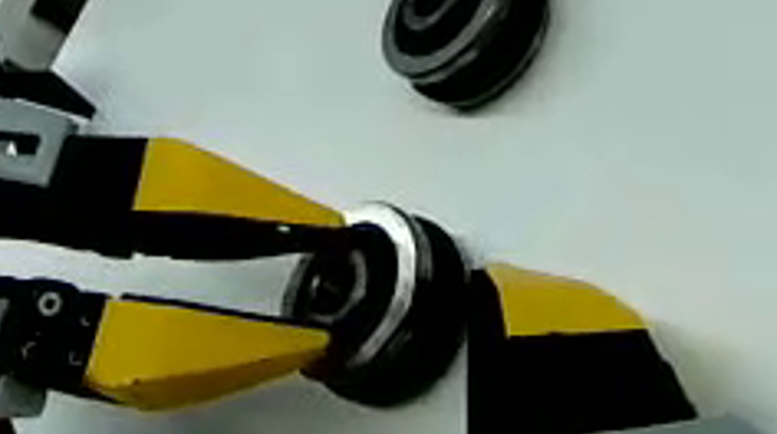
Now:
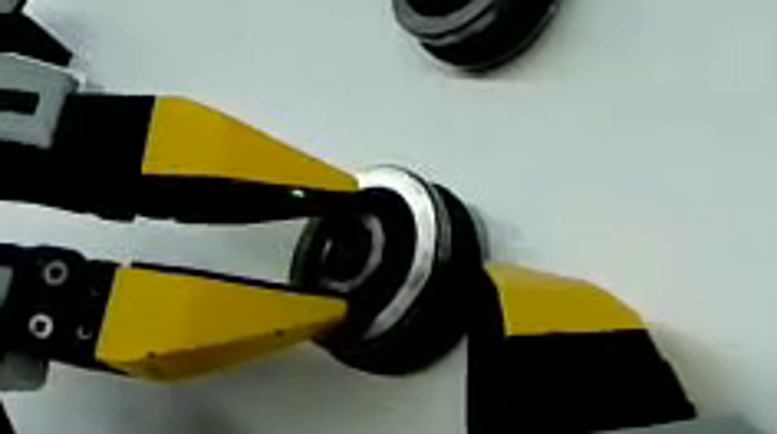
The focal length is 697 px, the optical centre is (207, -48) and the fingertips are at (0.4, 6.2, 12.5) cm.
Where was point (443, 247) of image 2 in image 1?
[424, 278]
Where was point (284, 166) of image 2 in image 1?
[271, 202]
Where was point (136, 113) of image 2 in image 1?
[130, 153]
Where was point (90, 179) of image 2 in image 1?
[86, 216]
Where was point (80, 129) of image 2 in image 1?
[77, 169]
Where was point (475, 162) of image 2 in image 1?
[461, 195]
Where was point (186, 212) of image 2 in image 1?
[180, 249]
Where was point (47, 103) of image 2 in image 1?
[48, 144]
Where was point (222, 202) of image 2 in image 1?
[213, 238]
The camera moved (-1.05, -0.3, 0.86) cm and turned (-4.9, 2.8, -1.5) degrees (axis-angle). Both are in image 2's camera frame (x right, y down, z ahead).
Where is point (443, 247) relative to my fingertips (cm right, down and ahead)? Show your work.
Same point in image 1: (424, 278)
Lens distortion: noticeable, but triangulation still works here
Without the rotation = (424, 278) rotated by (4.9, -2.8, 1.5) degrees = (373, 209)
Disparity in x = 373 − 443 = -70 px
Pixels from centre = 373 − 207 = 166 px
Depth = (focal length × move right − pixels from centre × move ahead) / disparity = (697 × (-1.05) − 166 × 0.86) / (-70) = (-731.85 − 142.76) / (-70) = -874.61 / (-70) = 12.5 cm
Right of the camera ≈ 4.7 cm
Down from the camera ≈ 5.9 cm
From the fingertips = (right, down, depth) − fingertips = (4.7, 5.9, 12.5) − (0.4, 6.2, 12.5) = (4.3, -0.3, 0.0) cm
If I closed now, would that point be between the fingertips? maybe
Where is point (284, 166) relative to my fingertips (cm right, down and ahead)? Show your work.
Same point in image 1: (271, 202)
Lens distortion: small
Without the rotation = (271, 202) rotated by (4.9, -2.8, 1.5) degrees = (230, 137)
Disparity in x = 230 − 284 = -54 px
Pixels from centre = 230 − 207 = 23 px
Depth = (focal length × move right − pixels from centre × move ahead) / disparity = (697 × (-1.05) − 23 × 0.86) / (-54) = (-731.85 − 19.78) / (-54) = -751.63 / (-54) = 13.9 cm
Right of the camera = (x − centre x) × depth / focal length = (284 − 207) × 13.9 / 697 = 1.5 cm
Down from the camera = (y − centre y) × depth / focal length = (166 − (-48)) × 13.9 / 697 = 4.3 cm
From the fingertips = (right, down, depth) − fingertips = (1.5, 4.3, 13.9) − (0.4, 6.2, 12.5) = (1.1, -1.9, 1.4) cm
If I closed now, would that point be between the fingertips? maybe
